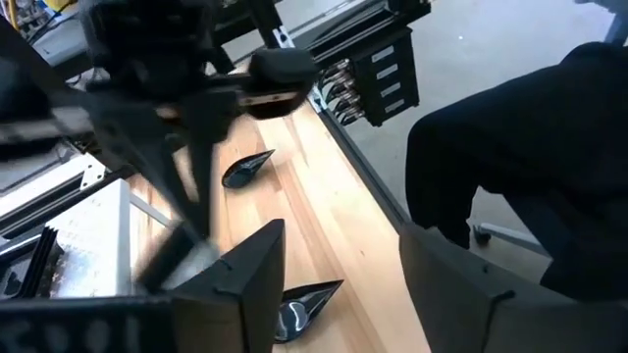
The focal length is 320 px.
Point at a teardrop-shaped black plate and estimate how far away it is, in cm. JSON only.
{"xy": [240, 173], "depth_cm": 47.5}
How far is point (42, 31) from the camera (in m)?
0.927
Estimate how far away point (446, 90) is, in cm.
160.8
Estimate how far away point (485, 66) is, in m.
1.624
